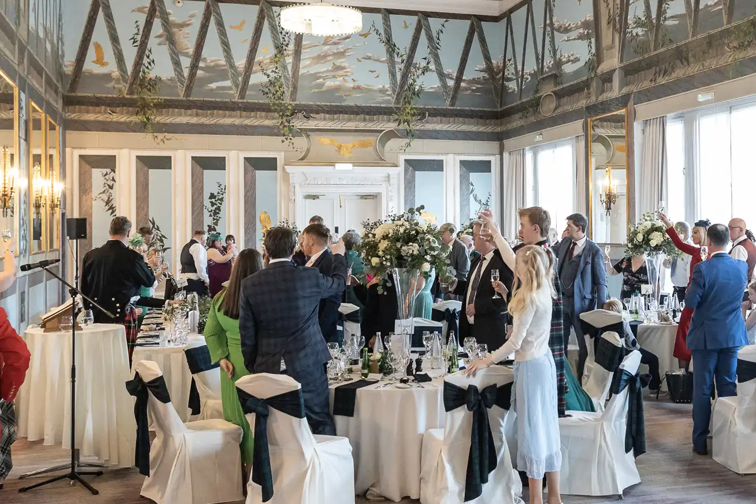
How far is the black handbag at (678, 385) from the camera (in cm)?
798.4
